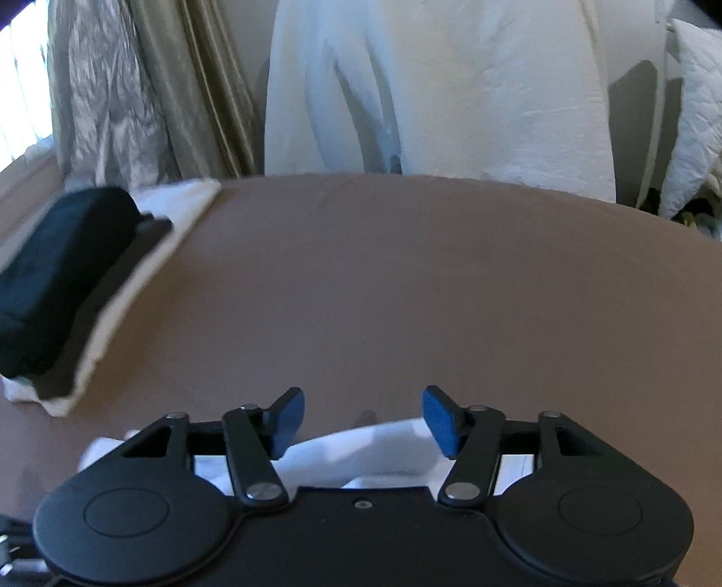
depth of the spot at <93, 272>
No need to be exact.

0.34 metres

distance camera the spot at <582, 438>
No need to be exact.

0.07 metres

Is the spot at <115, 100> further away from the camera than the spot at <525, 232>? Answer yes or no.

yes

In this image, which is closer: the spot at <212, 100> or the spot at <104, 198>?

the spot at <104, 198>

Let me know the depth of the spot at <319, 134>. No need to be exact.

0.71 metres

